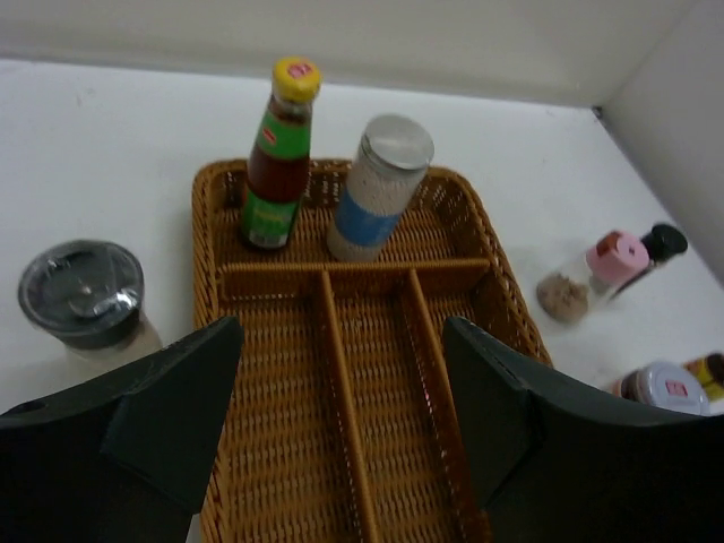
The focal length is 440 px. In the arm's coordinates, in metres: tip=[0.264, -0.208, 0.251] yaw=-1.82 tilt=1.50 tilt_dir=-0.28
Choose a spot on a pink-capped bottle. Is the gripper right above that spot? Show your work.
Pink-capped bottle: at (584, 282)
Going straight down, the gripper lands at: (262, 468)
Offset right in the image ≈ 0.303 m
Offset up in the image ≈ 0.184 m
Image right, in the arm's axes = (cos(yaw), sin(yaw)) = (cos(-1.82), sin(-1.82)) = (-0.247, -0.969)
Image up, in the arm's axes = (-sin(yaw), cos(yaw)) = (0.969, -0.247)
Move = offset right × image right + offset up × image up = 0.303 × (-0.247, -0.969) + 0.184 × (0.969, -0.247) = (0.103, -0.339) m
Goal = tip + move = (0.264, -0.208) + (0.103, -0.339) = (0.367, -0.547) m
Distance to move = √(0.103² + (-0.339)²) = 0.354 m
Lined up (within 0.02 m)? 0.354 ≥ 0.02, so no
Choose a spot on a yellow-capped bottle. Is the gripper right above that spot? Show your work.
Yellow-capped bottle: at (277, 180)
Going straight down, the gripper lands at: (262, 468)
Offset right in the image ≈ -0.022 m (as if seen from straight overhead; perspective puts the point's pixel right of the landing spot)
Offset up in the image ≈ 0.192 m
Image right, in the arm's axes = (cos(yaw), sin(yaw)) = (cos(-1.82), sin(-1.82)) = (-0.247, -0.969)
Image up, in the arm's axes = (-sin(yaw), cos(yaw)) = (0.969, -0.247)
Move = offset right × image right + offset up × image up = -0.022 × (-0.247, -0.969) + 0.192 × (0.969, -0.247) = (0.191, -0.026) m
Goal = tip + move = (0.264, -0.208) + (0.191, -0.026) = (0.455, -0.234) m
Distance to move = √(0.191² + (-0.026)²) = 0.193 m
Lined up (within 0.02 m)? 0.193 ≥ 0.02, so no
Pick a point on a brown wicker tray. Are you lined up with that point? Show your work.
Brown wicker tray: at (341, 449)
Going straight down, the gripper lands at: (262, 468)
Offset right in the image ≈ 0.061 m
Offset up in the image ≈ 0.017 m
Image right, in the arm's axes = (cos(yaw), sin(yaw)) = (cos(-1.82), sin(-1.82)) = (-0.247, -0.969)
Image up, in the arm's axes = (-sin(yaw), cos(yaw)) = (0.969, -0.247)
Move = offset right × image right + offset up × image up = 0.061 × (-0.247, -0.969) + 0.017 × (0.969, -0.247) = (0.001, -0.063) m
Goal = tip + move = (0.264, -0.208) + (0.001, -0.063) = (0.265, -0.271) m
Distance to move = √(0.001² + (-0.063)²) = 0.063 m
Lined up (within 0.02 m)? 0.063 ≥ 0.02, so no
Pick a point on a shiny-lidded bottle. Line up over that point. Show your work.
Shiny-lidded bottle: at (82, 289)
Going straight down, the gripper lands at: (262, 468)
Offset right in the image ≈ -0.122 m
Offset up in the image ≈ 0.065 m
Image right, in the arm's axes = (cos(yaw), sin(yaw)) = (cos(-1.82), sin(-1.82)) = (-0.247, -0.969)
Image up, in the arm's axes = (-sin(yaw), cos(yaw)) = (0.969, -0.247)
Move = offset right × image right + offset up × image up = -0.122 × (-0.247, -0.969) + 0.065 × (0.969, -0.247) = (0.093, 0.102) m
Goal = tip + move = (0.264, -0.208) + (0.093, 0.102) = (0.357, -0.106) m
Distance to move = √(0.093² + 0.102²) = 0.138 m
Lined up before the move (within 0.02 m)? 0.138 ≥ 0.02, so no
